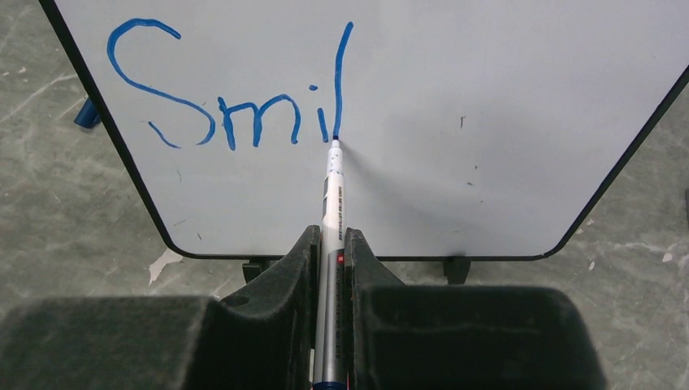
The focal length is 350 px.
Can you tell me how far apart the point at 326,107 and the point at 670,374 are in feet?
1.21

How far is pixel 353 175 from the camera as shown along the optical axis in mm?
213

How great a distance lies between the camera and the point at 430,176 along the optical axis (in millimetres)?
214

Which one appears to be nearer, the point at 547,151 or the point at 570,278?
the point at 547,151

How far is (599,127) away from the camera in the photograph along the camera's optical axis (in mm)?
191

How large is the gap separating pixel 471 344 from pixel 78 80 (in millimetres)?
390

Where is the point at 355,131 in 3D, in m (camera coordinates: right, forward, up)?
(0.002, 0.191, 0.034)

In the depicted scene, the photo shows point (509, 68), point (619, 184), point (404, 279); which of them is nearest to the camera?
point (509, 68)

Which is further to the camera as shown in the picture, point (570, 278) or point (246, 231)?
point (570, 278)

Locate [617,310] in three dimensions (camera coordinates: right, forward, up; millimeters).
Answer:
(235, 307, -103)

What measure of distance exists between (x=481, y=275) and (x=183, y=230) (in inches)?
9.50

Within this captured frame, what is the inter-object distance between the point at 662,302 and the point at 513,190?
8.67 inches

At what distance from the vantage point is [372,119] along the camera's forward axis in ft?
0.61

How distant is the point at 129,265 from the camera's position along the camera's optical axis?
0.28m

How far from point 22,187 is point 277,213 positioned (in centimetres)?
23.1

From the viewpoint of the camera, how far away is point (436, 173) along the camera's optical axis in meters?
0.21

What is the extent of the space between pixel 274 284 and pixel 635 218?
37.0 centimetres

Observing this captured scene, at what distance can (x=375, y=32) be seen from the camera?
6.06 inches

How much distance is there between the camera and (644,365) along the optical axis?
300mm

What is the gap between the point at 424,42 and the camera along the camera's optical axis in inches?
6.20

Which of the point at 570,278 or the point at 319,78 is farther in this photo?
the point at 570,278

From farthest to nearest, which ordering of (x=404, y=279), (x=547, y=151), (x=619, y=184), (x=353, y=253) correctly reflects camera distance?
(x=619, y=184), (x=404, y=279), (x=547, y=151), (x=353, y=253)

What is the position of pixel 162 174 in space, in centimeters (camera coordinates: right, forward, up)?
(-11.3, 21.0, 1.1)
